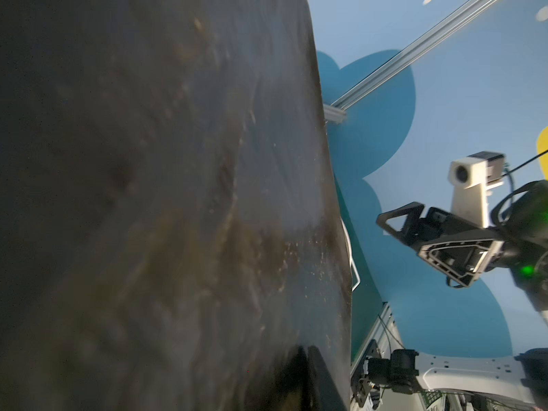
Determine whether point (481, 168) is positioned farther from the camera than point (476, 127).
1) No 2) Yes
1) No
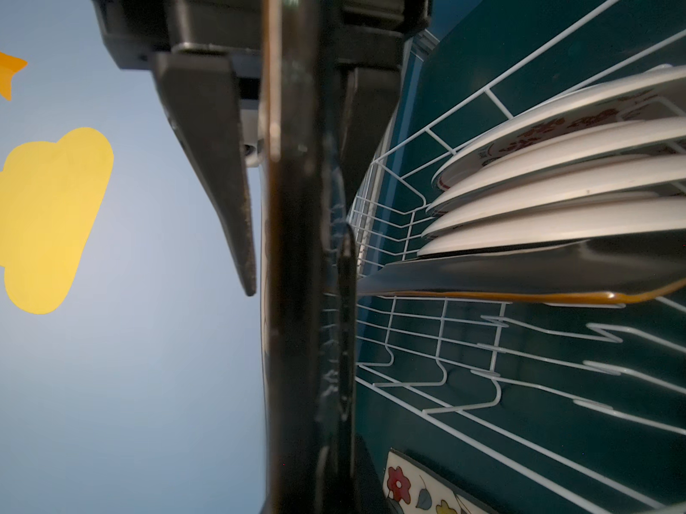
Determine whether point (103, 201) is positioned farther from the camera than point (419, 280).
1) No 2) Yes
2) Yes
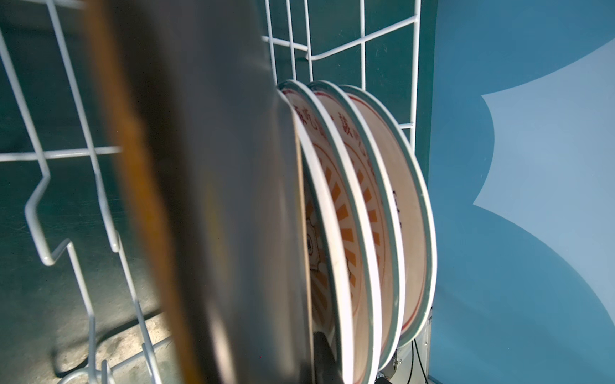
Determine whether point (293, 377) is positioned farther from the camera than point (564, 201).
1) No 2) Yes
1) No
